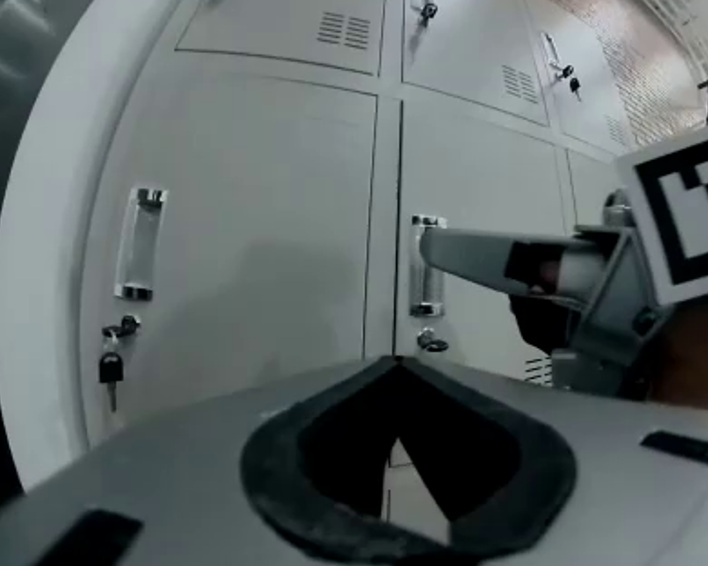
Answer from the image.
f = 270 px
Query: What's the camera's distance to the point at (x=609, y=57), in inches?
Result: 38.3
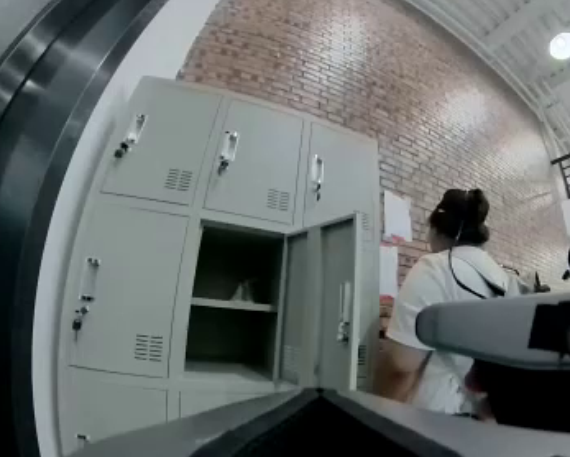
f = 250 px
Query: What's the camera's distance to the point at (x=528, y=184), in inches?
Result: 100.5
